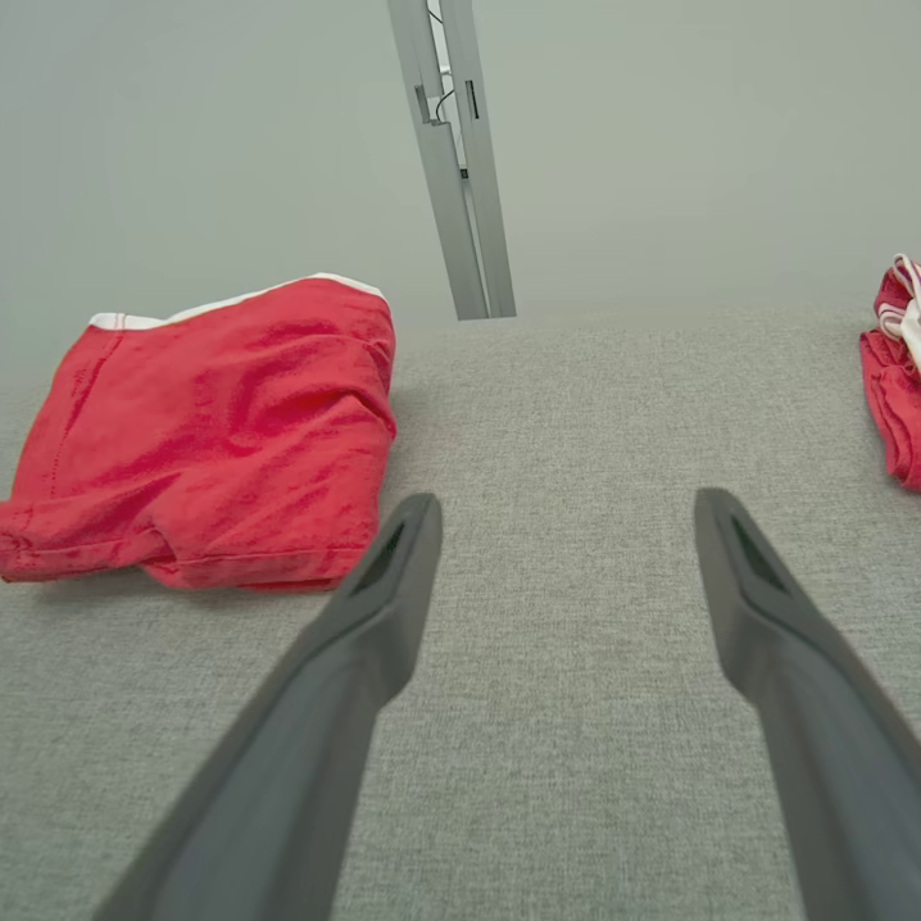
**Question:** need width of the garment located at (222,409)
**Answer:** 6.5 inches.

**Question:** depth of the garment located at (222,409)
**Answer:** 10.9 inches.

